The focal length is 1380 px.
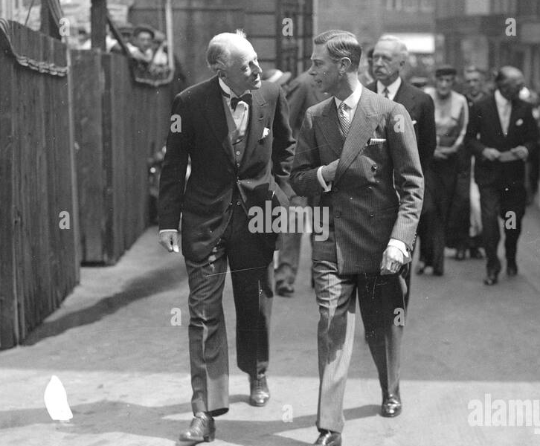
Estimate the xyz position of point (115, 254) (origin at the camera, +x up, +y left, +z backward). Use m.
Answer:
(-0.32, 1.58, -14.08)

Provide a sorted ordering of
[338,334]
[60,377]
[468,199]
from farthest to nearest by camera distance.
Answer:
1. [468,199]
2. [60,377]
3. [338,334]

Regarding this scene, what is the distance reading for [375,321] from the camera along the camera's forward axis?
26.0 feet

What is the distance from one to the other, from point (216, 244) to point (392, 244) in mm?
967

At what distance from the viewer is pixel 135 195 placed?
626 inches

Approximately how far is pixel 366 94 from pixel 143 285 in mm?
5759

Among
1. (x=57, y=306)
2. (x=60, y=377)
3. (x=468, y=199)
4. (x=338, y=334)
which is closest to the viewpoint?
(x=338, y=334)

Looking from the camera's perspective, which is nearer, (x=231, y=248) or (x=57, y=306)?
(x=231, y=248)

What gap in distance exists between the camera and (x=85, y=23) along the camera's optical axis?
22.0 metres

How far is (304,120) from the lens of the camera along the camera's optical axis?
745 centimetres

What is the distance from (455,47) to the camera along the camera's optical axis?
72.1 metres

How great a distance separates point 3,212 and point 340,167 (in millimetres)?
3023

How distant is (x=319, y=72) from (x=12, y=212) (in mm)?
3138

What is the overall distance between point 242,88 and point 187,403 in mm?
2028

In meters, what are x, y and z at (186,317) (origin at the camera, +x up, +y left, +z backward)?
(-0.76, 0.67, -11.05)

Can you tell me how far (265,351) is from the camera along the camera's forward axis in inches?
326

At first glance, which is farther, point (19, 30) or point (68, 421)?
point (19, 30)

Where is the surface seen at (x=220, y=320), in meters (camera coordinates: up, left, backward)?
(-0.53, 0.27, -7.47)

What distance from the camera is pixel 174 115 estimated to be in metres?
7.45

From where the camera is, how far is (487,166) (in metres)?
13.1

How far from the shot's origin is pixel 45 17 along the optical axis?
497 inches

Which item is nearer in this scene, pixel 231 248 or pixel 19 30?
pixel 231 248

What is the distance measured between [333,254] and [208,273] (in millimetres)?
691
